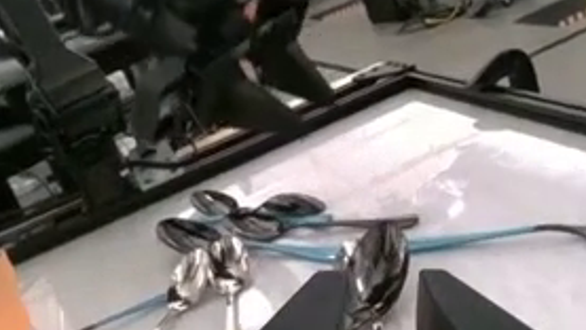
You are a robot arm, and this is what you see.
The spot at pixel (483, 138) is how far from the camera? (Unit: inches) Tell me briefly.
Depth: 24.0 inches.
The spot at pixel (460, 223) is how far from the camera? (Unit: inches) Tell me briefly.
Depth: 18.9 inches.
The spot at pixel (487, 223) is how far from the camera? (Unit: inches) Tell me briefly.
Depth: 18.4 inches.
